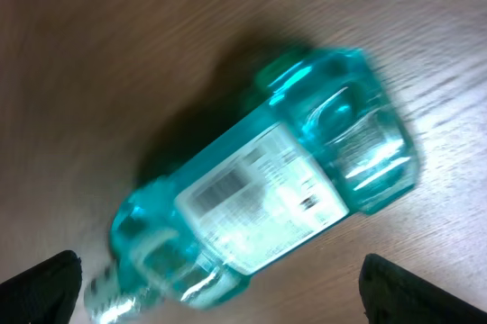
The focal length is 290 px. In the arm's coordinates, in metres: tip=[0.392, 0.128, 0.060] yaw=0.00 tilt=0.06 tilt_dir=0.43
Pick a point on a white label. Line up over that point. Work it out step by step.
White label: at (262, 202)
Where the gripper would land: (215, 215)
Gap right in the image: about 0.020 m
Gap up in the image: about 0.006 m
Image right, in the arm's axes = (cos(yaw), sin(yaw)) = (cos(0.00), sin(0.00)) = (1.000, 0.000)
Image up, in the arm's axes = (-sin(yaw), cos(yaw)) = (0.000, 1.000)
Move = gap right * image right + gap up * image up = 0.020 * (1.000, 0.000) + 0.006 * (0.000, 1.000) = (0.020, 0.006) m
New position = tip + move = (0.392, 0.128) + (0.020, 0.006) = (0.412, 0.134) m
Distance to move = sqrt(0.020^2 + 0.006^2) = 0.021 m
Lined up already (within 0.02 m)? 0.021 >= 0.02, so no
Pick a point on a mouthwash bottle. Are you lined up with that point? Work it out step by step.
Mouthwash bottle: at (310, 163)
Where the gripper would land: (215, 215)
Gap right in the image: about 0.038 m
Gap up in the image: about 0.022 m
Image right, in the arm's axes = (cos(yaw), sin(yaw)) = (cos(0.00), sin(0.00)) = (1.000, 0.000)
Image up, in the arm's axes = (-sin(yaw), cos(yaw)) = (0.000, 1.000)
Move = gap right * image right + gap up * image up = 0.038 * (1.000, 0.000) + 0.022 * (0.000, 1.000) = (0.038, 0.022) m
New position = tip + move = (0.392, 0.128) + (0.038, 0.022) = (0.430, 0.150) m
Distance to move = sqrt(0.038^2 + 0.022^2) = 0.044 m
Lined up (within 0.02 m)? 0.044 >= 0.02, so no
